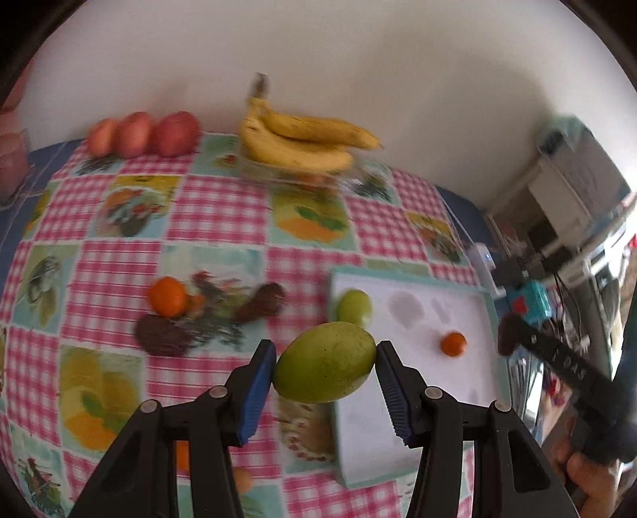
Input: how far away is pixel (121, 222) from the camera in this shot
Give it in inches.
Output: 9 inches.
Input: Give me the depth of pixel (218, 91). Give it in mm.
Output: 288 millimetres.
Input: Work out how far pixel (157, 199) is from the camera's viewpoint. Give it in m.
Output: 0.25 metres.
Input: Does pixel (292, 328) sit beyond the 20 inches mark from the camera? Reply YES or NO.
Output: NO.
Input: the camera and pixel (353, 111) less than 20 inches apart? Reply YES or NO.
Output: YES.
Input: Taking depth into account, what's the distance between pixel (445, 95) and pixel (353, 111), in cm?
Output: 19 centimetres.
